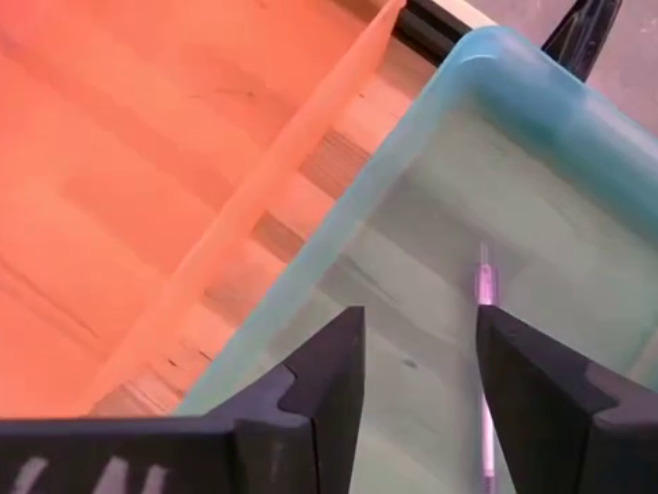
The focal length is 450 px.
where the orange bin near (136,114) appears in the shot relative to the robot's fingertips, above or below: Above.
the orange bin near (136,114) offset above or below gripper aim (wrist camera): Up 1.5 inches.
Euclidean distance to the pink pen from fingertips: 5.5 inches.
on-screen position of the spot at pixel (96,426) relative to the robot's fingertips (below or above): Below.
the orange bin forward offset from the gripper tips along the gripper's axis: 6.3 inches.
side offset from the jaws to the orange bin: Left 5.9 inches.
